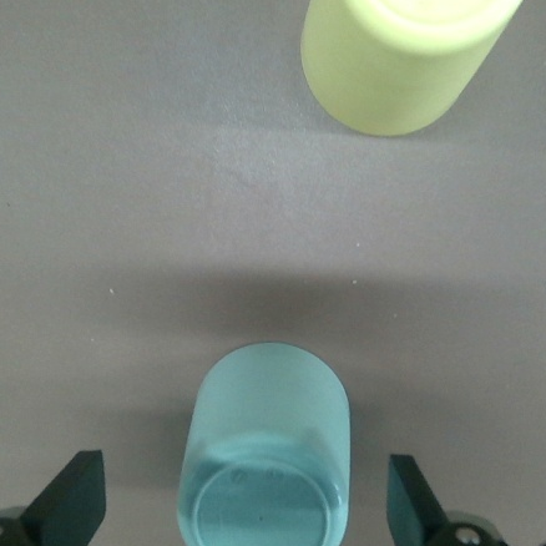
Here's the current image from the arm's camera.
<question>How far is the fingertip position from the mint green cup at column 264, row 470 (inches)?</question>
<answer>0.7 in</answer>
